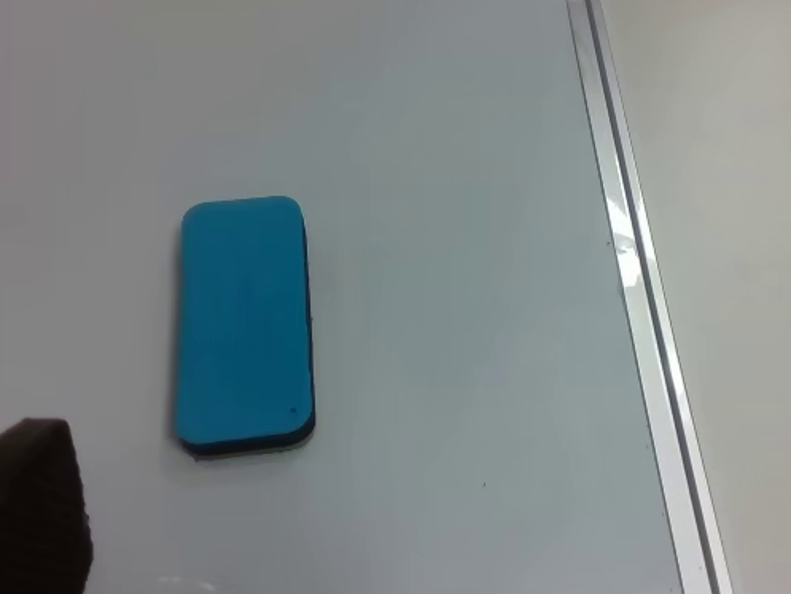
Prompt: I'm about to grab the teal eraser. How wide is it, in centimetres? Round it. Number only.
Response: 5

